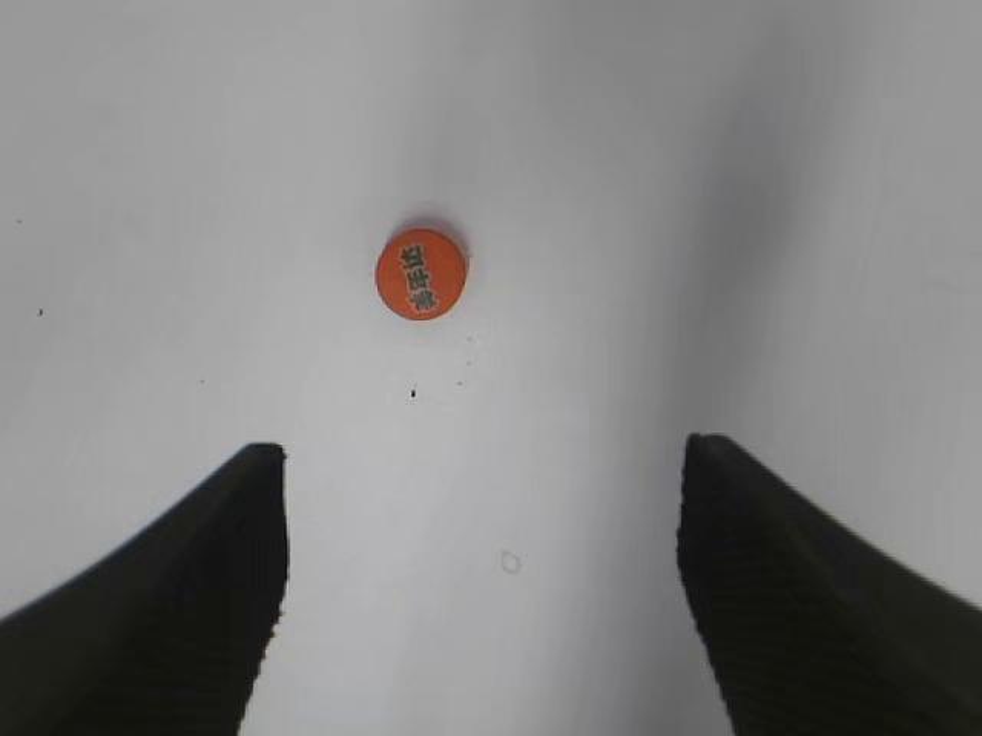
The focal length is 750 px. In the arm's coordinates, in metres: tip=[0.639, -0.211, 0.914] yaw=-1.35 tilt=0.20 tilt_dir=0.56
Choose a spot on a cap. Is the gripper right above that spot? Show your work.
Cap: pixel (422, 273)
Going straight down, the gripper lands at: (506, 317)
Error right in the image: about -0.027 m
Error up in the image: about 0.017 m
Image right, in the arm's axes = (cos(yaw), sin(yaw)) = (cos(-1.35), sin(-1.35)) = (0.219, -0.976)
Image up, in the arm's axes = (-sin(yaw), cos(yaw)) = (0.976, 0.219)
Move = error right * image right + error up * image up = -0.027 * (0.219, -0.976) + 0.017 * (0.976, 0.219) = (0.011, 0.030) m
Target = tip + move = (0.639, -0.211) + (0.011, 0.030) = (0.650, -0.181) m
Distance to move = sqrt(0.011^2 + 0.030^2) = 0.032 m
Lined up (within 0.02 m)? 0.032 >= 0.02, so no
